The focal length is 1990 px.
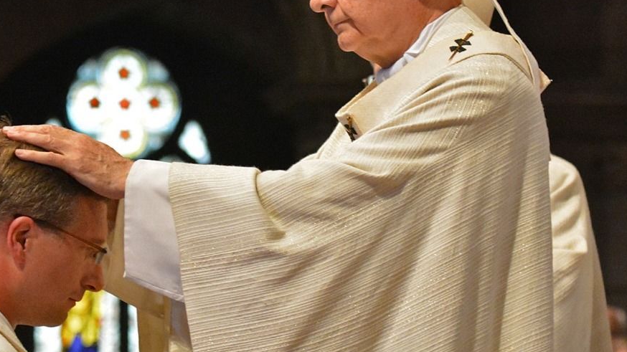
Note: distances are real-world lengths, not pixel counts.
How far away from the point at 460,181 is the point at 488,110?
0.14 metres

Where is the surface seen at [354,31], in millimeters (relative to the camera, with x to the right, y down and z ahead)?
(72, -251, 3458)

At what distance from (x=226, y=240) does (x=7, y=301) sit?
359 millimetres

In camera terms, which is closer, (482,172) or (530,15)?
(482,172)

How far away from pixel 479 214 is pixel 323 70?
9.71 m

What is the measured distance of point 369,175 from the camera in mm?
3159

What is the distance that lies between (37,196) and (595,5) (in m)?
10.7

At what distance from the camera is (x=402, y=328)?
314 centimetres

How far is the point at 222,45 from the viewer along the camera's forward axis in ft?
51.1

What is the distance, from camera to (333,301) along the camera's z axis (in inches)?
124

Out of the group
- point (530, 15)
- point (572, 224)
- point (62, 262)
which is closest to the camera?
point (62, 262)

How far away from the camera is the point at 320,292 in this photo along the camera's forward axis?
314 cm

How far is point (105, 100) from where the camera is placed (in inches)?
607

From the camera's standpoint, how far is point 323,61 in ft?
42.3

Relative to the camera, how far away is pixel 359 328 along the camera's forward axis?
3154 millimetres

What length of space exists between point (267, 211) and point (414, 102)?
308mm

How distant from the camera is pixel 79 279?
3130 mm

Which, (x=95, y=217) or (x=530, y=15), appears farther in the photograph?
(x=530, y=15)

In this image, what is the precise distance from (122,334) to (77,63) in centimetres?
220

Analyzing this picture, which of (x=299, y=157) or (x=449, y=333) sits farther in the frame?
(x=299, y=157)

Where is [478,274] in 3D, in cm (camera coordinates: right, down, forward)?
(26, 16, 317)

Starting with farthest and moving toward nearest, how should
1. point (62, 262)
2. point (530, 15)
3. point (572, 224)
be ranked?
1. point (530, 15)
2. point (572, 224)
3. point (62, 262)

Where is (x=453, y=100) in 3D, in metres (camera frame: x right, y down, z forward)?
(0.23, -0.12, 3.23)
